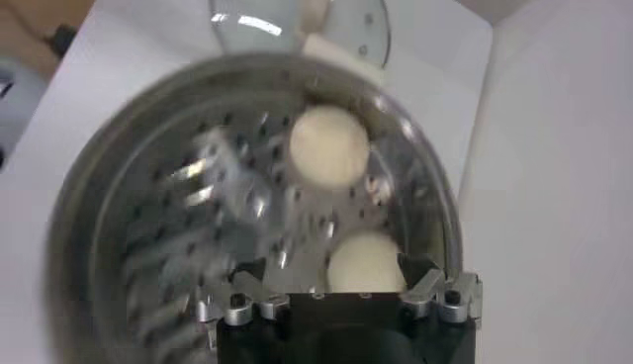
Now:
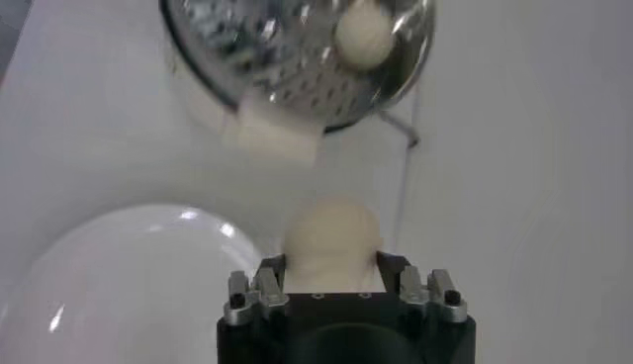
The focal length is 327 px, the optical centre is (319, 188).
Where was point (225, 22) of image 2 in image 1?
[171, 288]
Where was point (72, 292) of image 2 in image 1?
out of view
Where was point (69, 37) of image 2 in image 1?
[21, 237]
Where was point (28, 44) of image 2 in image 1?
out of view
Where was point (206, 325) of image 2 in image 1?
out of view
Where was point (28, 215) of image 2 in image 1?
out of view
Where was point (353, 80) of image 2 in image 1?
hidden
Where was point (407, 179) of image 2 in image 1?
out of view
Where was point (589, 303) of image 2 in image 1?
out of view
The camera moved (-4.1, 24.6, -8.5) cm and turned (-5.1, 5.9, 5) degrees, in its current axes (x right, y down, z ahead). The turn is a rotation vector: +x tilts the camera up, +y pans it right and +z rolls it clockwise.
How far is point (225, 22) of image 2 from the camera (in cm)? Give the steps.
In image 1: (171, 288)
Lens distortion: small
Corrected for the turn = (171, 288) rotated by (5.1, -5.9, -5) degrees = (141, 275)
Parallax in y = 275 - 22 = 253 px
Pixels from centre = 275 - 188 = 87 px
Depth = (focal length · move down - pixels from centre · move ahead) / parallax = (327 · 24.6 - 87 · (-8.5)) / 253 = (8044.2 - (-739.5)) / 253 = 8783.7 / 253 = 34.7 cm
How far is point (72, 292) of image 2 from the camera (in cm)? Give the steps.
In image 1: out of view, so can't triangulate
Depth ≈ 38.7 cm
